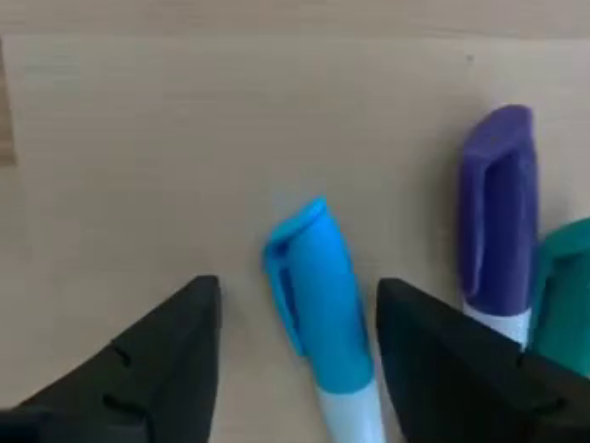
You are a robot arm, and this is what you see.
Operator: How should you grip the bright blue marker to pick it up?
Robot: Close the fingers gently across its sides.
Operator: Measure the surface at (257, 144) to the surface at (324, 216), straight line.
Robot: 0.7 inches.
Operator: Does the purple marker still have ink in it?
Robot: I can't tell from a photo whether the purple marker still has ink.
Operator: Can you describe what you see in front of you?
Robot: I see capped markers lying on a light wooden surface. A bright blue one sits between my two dark gripper fingers, while a purple one and a teal one lie together on the right. The left side of the surface is mostly clear.
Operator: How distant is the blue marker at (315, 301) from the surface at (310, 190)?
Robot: 0.8 inches.
